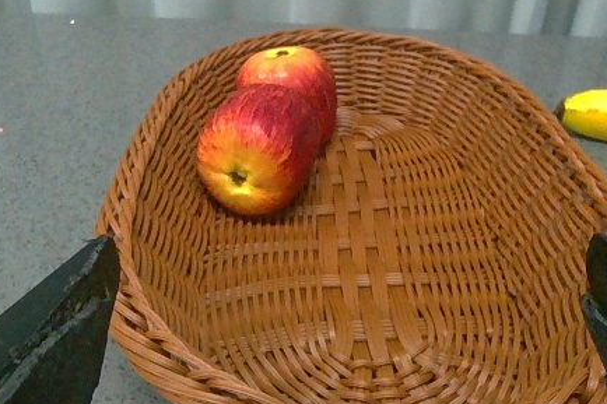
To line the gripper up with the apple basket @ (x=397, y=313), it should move 4 cm to the right and 14 cm down.
